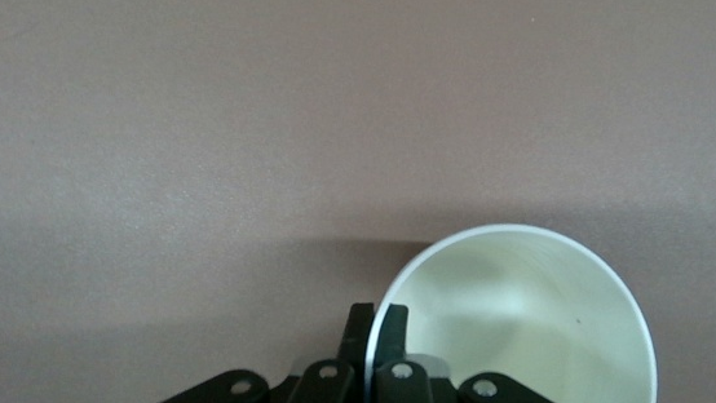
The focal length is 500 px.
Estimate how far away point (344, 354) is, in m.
0.13
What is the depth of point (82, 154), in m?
0.20
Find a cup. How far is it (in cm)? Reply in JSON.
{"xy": [515, 300], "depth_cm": 19.6}
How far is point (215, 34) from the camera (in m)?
0.22
